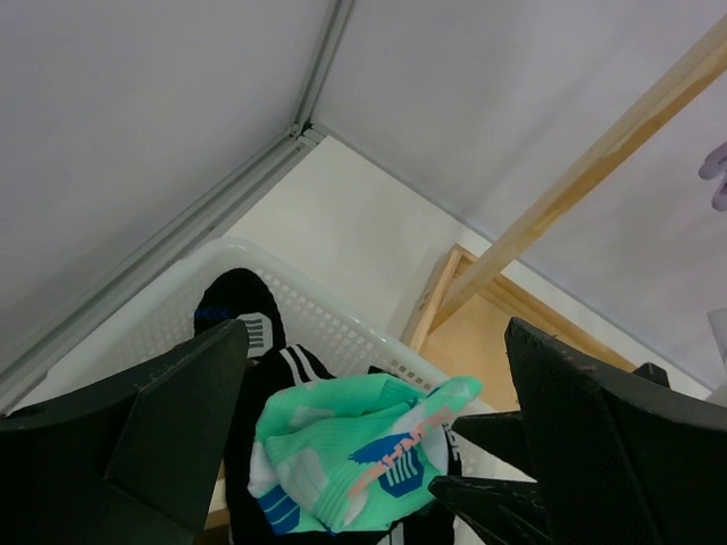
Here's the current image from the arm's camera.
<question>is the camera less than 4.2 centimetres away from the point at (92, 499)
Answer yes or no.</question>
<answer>no</answer>
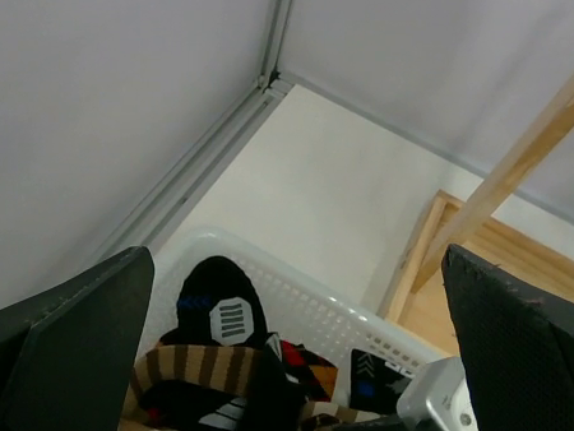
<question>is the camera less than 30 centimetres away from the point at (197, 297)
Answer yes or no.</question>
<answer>no</answer>
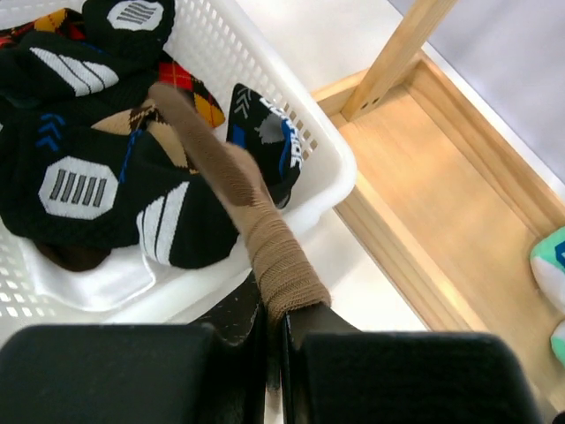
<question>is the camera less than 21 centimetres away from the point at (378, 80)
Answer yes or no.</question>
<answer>no</answer>
